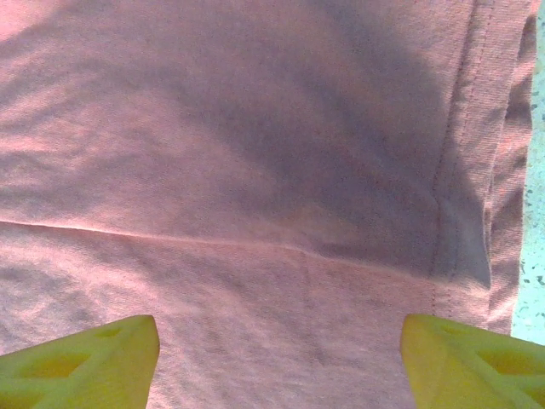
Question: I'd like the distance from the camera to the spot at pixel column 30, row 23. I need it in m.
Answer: 0.159 meters

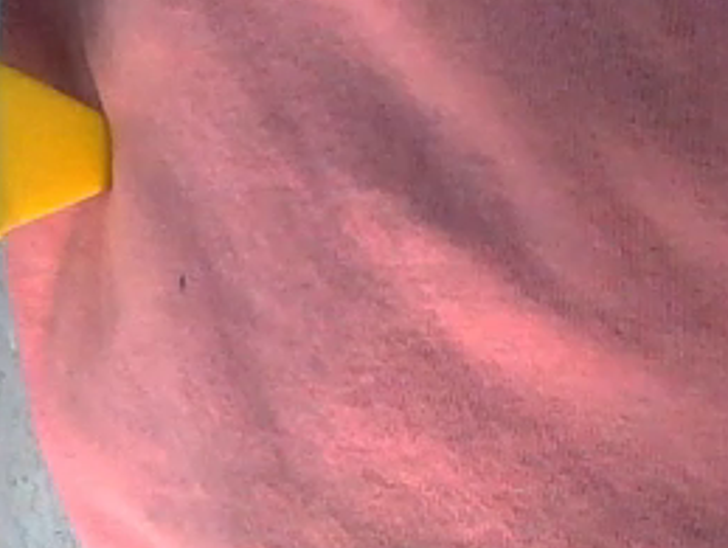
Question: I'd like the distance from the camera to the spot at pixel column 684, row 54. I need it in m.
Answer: 0.120 meters

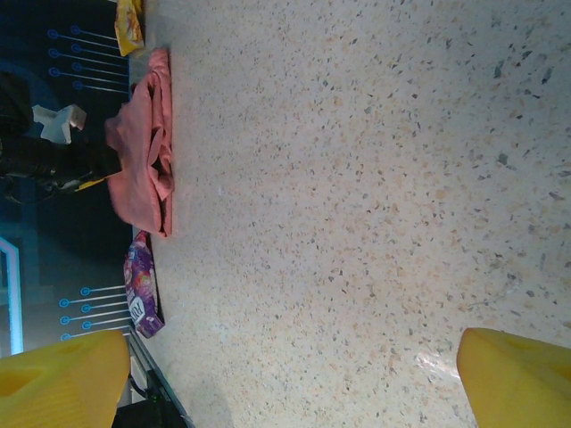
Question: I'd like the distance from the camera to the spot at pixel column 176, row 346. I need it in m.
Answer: 0.477 meters

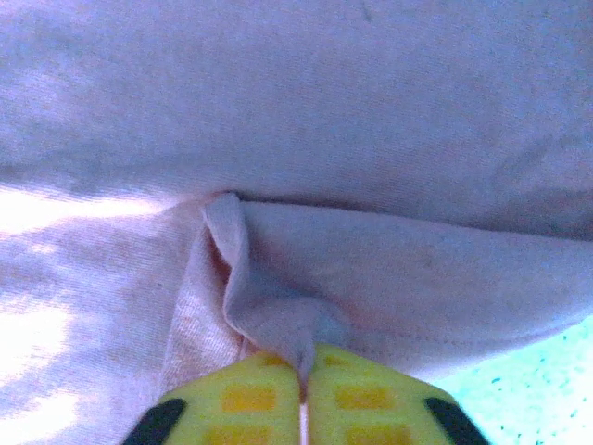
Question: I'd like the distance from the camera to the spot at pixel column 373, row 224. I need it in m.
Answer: 0.097 meters

